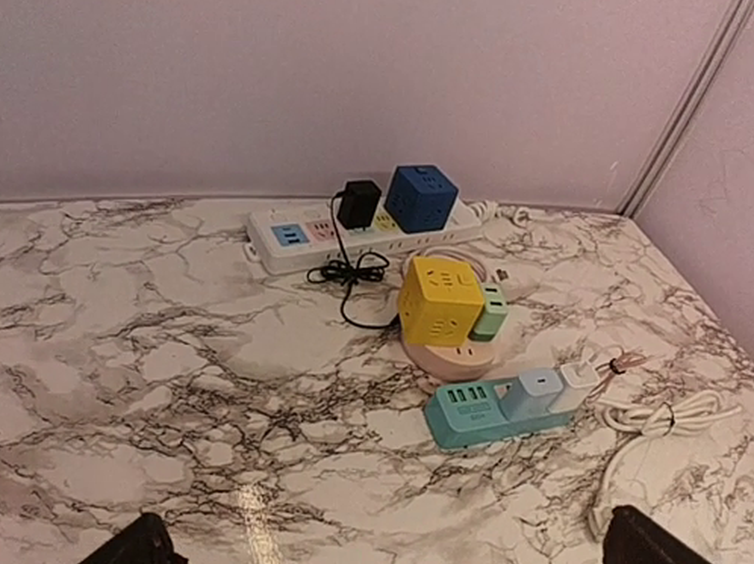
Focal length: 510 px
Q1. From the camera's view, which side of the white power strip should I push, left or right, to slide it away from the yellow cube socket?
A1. right

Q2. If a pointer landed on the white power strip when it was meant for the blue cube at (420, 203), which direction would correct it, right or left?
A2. right

